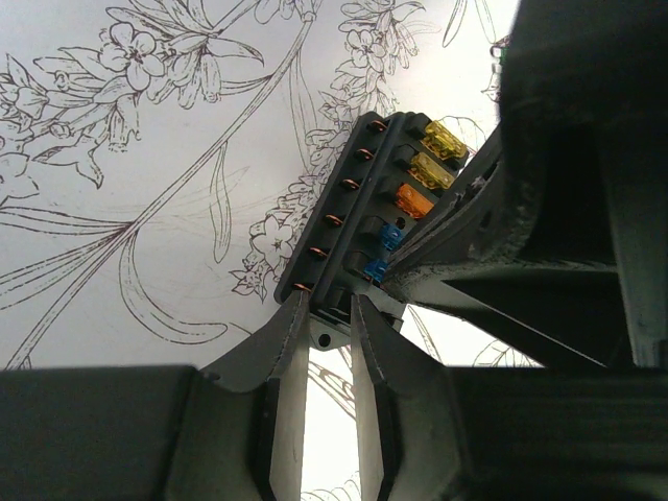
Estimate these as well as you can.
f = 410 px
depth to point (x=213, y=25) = 15.9cm
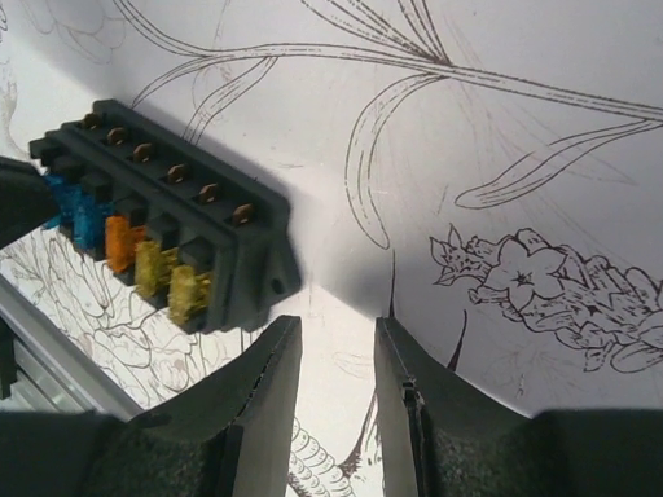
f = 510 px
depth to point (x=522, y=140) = 11.4cm
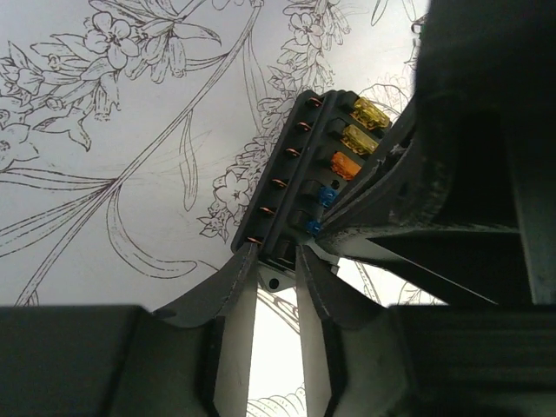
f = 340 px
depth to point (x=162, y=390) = 4.5cm
